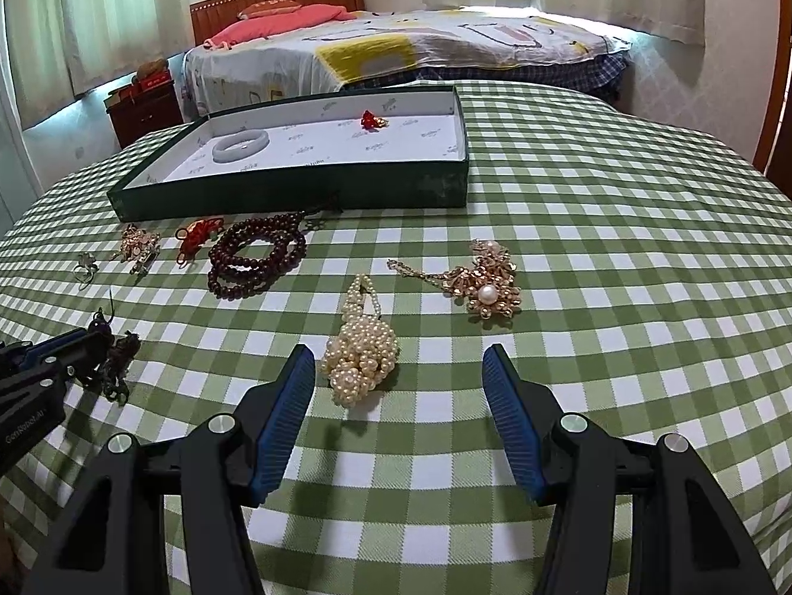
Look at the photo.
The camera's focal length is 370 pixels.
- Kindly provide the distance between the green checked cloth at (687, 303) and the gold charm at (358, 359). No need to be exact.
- 18 cm
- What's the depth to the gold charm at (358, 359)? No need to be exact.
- 14 cm
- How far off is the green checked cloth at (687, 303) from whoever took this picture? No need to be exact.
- 16 cm
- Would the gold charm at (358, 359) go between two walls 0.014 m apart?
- nope
